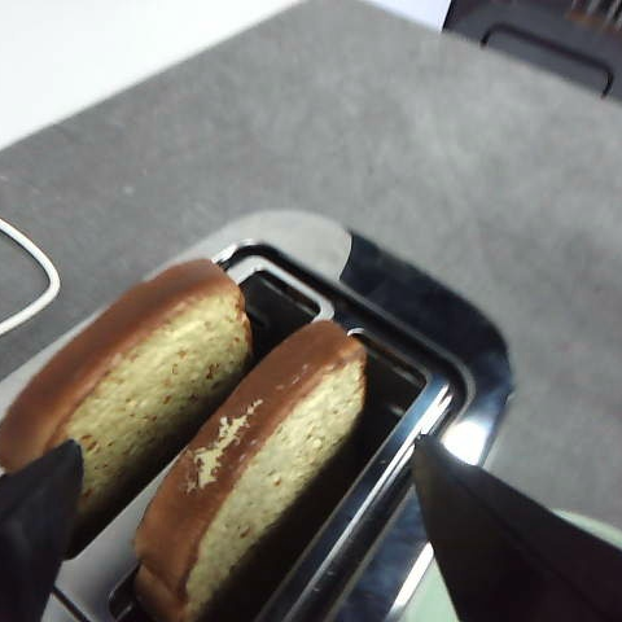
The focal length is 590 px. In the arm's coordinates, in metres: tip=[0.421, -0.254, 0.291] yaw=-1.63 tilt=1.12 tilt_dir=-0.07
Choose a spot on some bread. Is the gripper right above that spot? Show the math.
Bread: pixel (270, 439)
Going straight down, the gripper lands at: (244, 611)
Gap right in the picture ≈ 0.005 m
Gap up in the picture ≈ 0.026 m
Picture right, in the arm's axes = (cos(yaw), sin(yaw)) = (cos(-1.63), sin(-1.63)) = (-0.059, -0.998)
Picture up, in the arm's axes = (-sin(yaw), cos(yaw)) = (0.998, -0.059)
Move = gap right · picture right + gap up · picture up = 0.005 · (-0.059, -0.998) + 0.026 · (0.998, -0.059) = (0.026, -0.007) m
New position = tip + move = (0.421, -0.254) + (0.026, -0.007) = (0.447, -0.261) m
Distance to move = √(0.026² + (-0.007)²) = 0.027 m
Lined up (within 0.02 m)? 0.027 ≥ 0.02, so no
